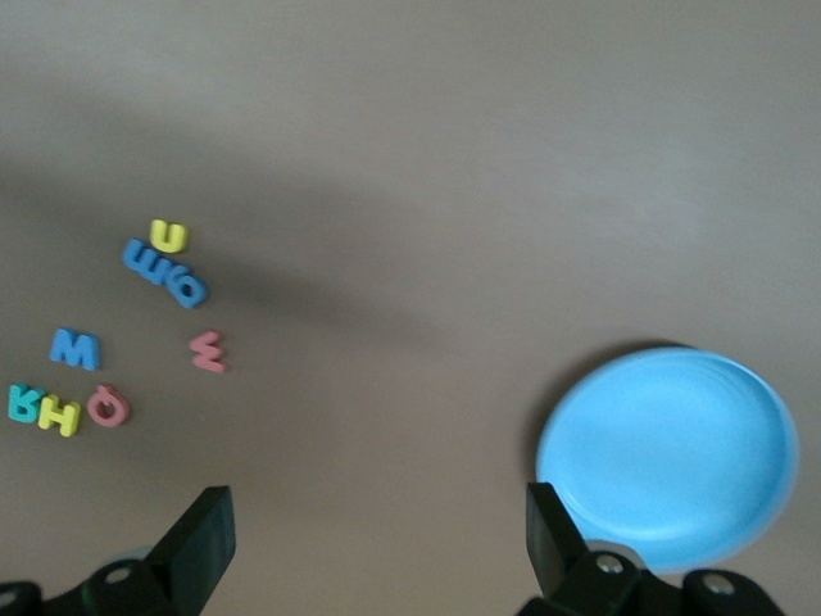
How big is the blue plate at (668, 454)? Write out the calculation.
Real size ~ 20.0 cm
Edge pixels: (559, 403), (783, 506)
Size in the image = sqrt((783 - 559)**2 + (506 - 403)**2) = 247 px
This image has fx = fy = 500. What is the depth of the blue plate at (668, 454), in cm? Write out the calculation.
Depth = focal length * real size / size in the image = 500 * 20.0 / 247 = 40.5 cm
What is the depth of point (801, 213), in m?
0.363
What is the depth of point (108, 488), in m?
0.459
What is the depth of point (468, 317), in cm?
39.7
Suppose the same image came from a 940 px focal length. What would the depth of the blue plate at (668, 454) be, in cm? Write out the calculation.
Depth = focal length * real size / size in the image = 940 * 20.0 / 247 = 76.1 cm
